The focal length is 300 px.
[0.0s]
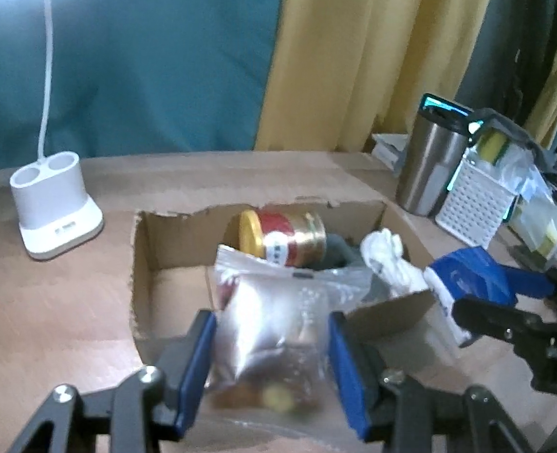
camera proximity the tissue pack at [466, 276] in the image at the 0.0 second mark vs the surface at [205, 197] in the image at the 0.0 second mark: tissue pack at [466, 276] in the image at the 0.0 second mark
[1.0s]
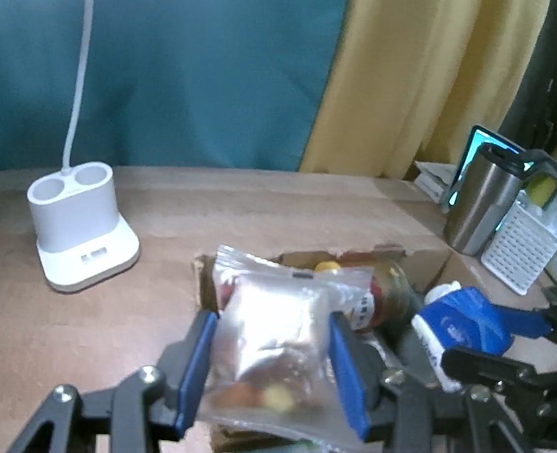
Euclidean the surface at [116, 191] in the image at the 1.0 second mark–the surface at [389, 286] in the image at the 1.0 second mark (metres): 0.34
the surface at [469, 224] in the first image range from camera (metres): 0.39
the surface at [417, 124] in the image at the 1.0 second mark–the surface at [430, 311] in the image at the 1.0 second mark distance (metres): 0.46
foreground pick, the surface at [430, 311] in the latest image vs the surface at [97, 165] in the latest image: surface at [430, 311] in the latest image
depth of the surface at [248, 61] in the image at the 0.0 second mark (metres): 0.41
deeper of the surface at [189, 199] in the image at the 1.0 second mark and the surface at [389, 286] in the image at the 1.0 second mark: surface at [189, 199] in the image at the 1.0 second mark
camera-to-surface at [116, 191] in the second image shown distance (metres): 0.35
